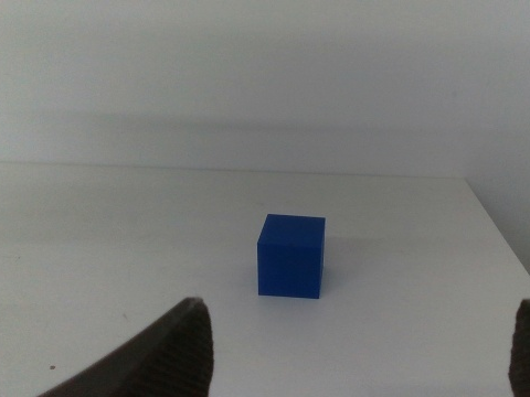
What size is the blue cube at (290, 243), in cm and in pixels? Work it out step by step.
Actual span ~ 6.7 cm
Opposite edges: (287, 295), (292, 216)
Span in the image = sqrt((292 - 287)**2 + (295 - 216)**2) = 79 px
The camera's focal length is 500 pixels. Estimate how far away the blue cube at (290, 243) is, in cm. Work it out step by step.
Distance = focal length * actual span / span in the image = 500 * 6.7 / 79 = 42.4 cm
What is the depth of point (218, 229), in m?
0.507
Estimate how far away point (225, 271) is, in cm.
44.0
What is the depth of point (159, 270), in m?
0.432
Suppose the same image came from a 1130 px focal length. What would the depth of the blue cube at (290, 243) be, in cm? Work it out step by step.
Distance = focal length * actual span / span in the image = 1130 * 6.7 / 79 = 95.8 cm
